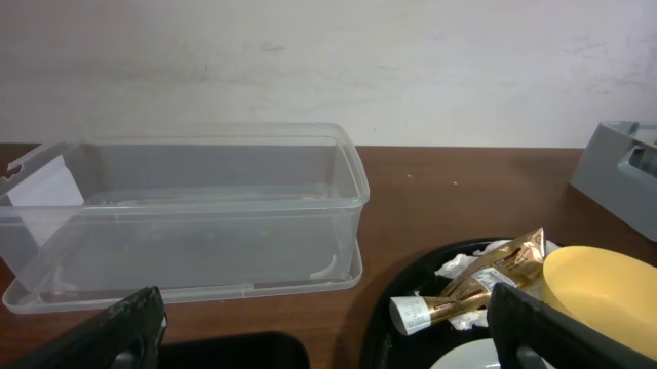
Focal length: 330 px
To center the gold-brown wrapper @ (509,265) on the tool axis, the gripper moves 164 millimetres right and 125 millimetres down.
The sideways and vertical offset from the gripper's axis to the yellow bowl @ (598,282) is 258 millimetres right and 149 millimetres down.
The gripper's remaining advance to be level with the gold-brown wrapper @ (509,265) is 167 millimetres.
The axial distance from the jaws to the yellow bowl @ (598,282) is 171 millimetres.
